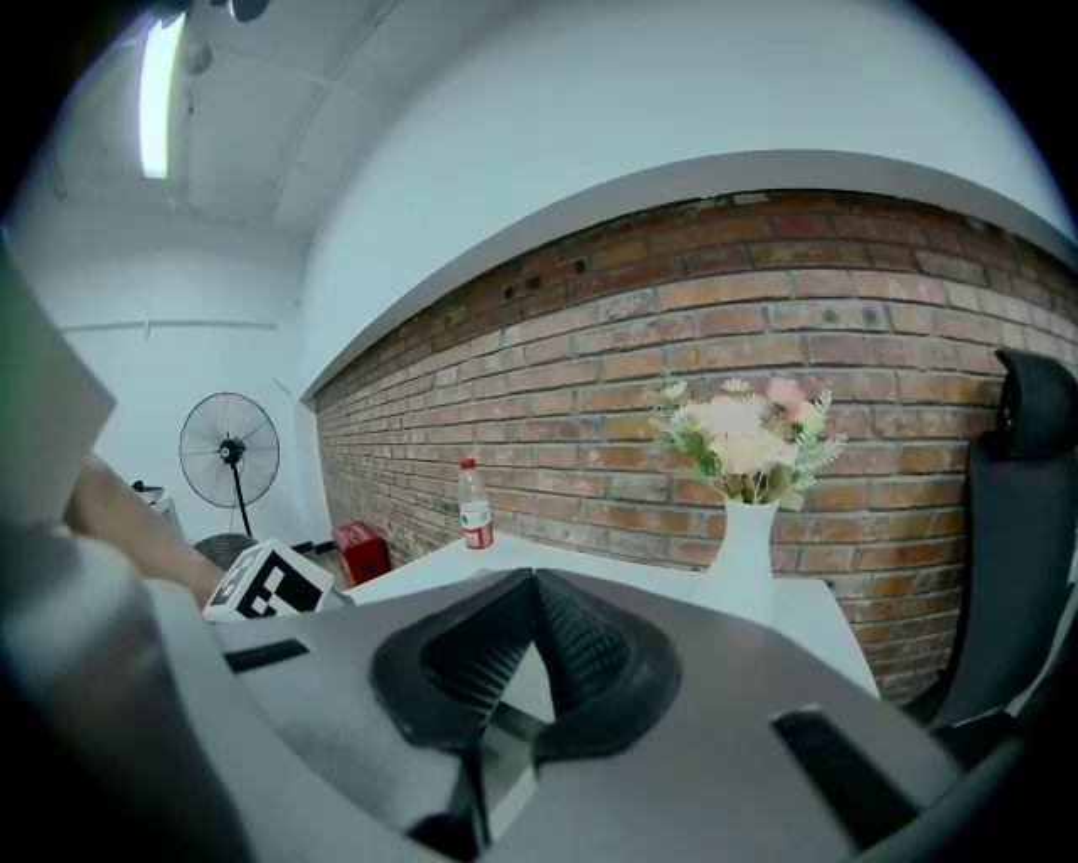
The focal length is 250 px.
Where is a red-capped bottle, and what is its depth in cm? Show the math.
Position in the image: (474, 499)
Opposite edges: (469, 458), (479, 549)
Size in the image = sqrt((479 - 469)^2 + (549 - 458)^2) = 92 px
Physical size: about 19.0 cm
Depth = focal length * physical size / size in the image = 250 * 19.0 / 92 = 51.6 cm
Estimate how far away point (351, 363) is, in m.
1.19
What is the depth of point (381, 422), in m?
0.99
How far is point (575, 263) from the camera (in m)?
0.48
